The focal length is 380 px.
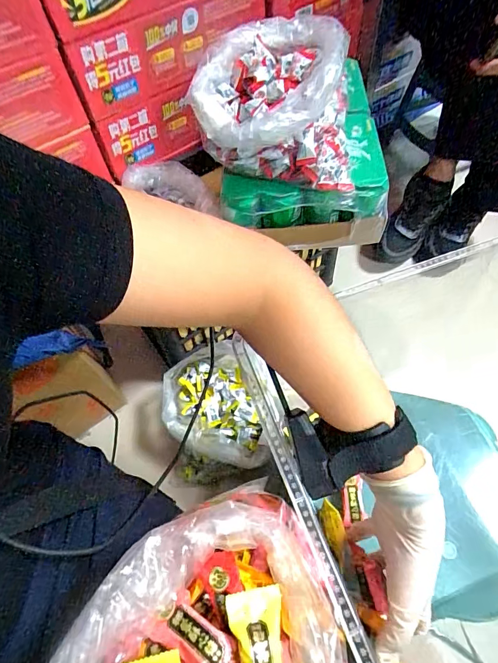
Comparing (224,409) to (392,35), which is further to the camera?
(392,35)

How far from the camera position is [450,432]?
0.47 metres

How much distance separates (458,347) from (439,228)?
29.9 cm

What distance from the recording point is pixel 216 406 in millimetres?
697

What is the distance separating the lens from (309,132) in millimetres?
516

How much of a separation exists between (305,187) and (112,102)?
0.40 metres

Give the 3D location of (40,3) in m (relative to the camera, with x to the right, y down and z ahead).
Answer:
(-0.291, -0.458, 0.527)

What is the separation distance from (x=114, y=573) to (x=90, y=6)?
73.0cm

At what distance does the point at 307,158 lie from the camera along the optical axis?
1.744 ft

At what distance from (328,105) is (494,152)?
1.570 ft

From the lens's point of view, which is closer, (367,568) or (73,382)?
(367,568)

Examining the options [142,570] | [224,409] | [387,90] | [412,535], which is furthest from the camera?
[387,90]

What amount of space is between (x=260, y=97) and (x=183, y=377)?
19.36 inches

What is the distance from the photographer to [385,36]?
101.1cm

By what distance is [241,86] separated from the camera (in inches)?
20.88

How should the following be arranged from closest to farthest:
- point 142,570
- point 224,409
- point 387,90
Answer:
1. point 142,570
2. point 224,409
3. point 387,90

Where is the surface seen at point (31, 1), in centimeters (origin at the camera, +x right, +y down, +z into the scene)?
(-30.2, -45.8, 52.4)

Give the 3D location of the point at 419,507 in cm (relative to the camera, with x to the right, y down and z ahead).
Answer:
(12.6, 13.0, 27.8)

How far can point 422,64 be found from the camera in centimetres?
111.1

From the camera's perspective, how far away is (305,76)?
20.59 inches

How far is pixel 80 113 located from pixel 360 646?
0.81 metres

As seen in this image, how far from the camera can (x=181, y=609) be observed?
242 mm

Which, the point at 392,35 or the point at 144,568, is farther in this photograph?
the point at 392,35
